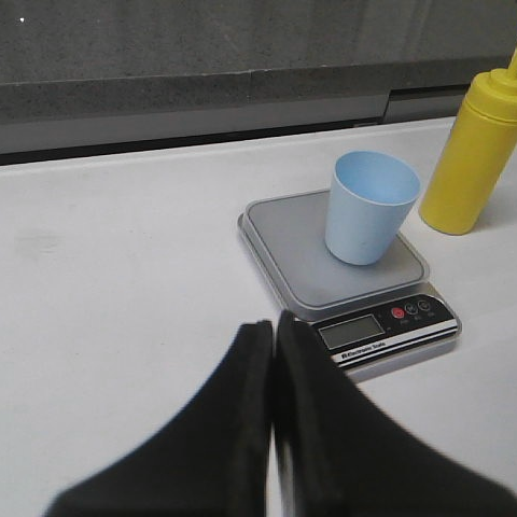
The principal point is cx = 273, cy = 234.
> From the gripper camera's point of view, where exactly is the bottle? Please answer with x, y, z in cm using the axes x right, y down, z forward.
20.4, -11.9, 48.0
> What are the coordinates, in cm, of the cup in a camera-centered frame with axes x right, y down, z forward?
9.2, -4.1, 48.0
